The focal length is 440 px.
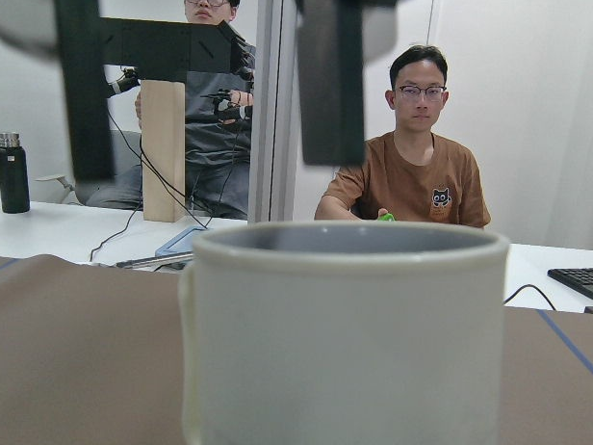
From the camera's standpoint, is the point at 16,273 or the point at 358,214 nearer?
the point at 16,273

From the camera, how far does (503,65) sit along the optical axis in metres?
2.340

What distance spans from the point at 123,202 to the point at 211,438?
4.786ft

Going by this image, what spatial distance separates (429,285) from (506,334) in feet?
1.747

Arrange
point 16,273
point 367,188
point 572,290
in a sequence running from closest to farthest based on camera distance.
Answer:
point 16,273 → point 572,290 → point 367,188

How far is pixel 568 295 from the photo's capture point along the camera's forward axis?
96.9cm

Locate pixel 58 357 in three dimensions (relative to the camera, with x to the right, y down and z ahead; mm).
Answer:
(-245, 139, 461)

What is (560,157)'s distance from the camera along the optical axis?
2451 millimetres

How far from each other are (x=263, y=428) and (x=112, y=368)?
0.396m

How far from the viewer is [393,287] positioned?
138mm

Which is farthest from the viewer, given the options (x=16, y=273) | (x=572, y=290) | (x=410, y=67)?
(x=410, y=67)

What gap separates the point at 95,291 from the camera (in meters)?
0.613

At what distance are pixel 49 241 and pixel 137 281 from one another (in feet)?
1.844

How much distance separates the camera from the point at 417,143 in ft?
4.813

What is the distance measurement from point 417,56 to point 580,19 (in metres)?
1.490

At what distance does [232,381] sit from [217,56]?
1.169 metres

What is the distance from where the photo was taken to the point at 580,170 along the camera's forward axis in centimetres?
232.4

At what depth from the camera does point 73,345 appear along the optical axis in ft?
1.587

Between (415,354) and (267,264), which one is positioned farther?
(415,354)

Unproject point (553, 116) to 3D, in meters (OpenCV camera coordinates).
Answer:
(1.394, -0.578, 2.396)

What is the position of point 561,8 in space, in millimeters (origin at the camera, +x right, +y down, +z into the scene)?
(1361, -1100, 2253)

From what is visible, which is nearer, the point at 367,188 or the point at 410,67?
the point at 410,67

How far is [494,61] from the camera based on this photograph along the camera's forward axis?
2337mm
